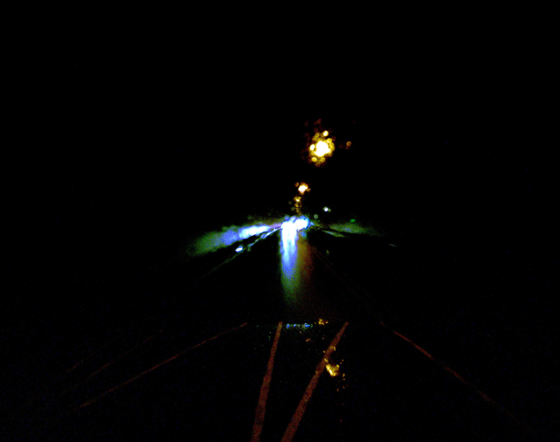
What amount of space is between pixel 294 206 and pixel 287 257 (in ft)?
121

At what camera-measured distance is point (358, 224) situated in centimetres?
1834

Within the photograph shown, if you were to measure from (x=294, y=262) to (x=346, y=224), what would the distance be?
606 inches

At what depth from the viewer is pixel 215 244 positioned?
10.0 metres

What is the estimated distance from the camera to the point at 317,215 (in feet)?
160

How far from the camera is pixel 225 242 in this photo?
11.5 metres

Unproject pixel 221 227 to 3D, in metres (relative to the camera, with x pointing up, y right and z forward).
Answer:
(-0.24, -3.48, 11.53)

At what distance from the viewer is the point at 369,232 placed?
1555 cm

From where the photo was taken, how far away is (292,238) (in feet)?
60.3

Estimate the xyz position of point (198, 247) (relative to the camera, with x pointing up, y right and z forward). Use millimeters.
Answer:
(-1017, -3420, 8185)

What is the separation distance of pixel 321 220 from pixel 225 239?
1267 inches

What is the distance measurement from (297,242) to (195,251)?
9092 millimetres

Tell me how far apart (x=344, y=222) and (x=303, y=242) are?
30.9ft

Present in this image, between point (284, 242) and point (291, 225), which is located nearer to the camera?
point (284, 242)

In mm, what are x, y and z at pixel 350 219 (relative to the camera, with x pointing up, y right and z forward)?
(401, 7298, 20534)

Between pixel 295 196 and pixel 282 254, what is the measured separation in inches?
700

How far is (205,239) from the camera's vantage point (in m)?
9.06

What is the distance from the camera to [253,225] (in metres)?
21.7

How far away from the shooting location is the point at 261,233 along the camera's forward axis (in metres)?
24.8
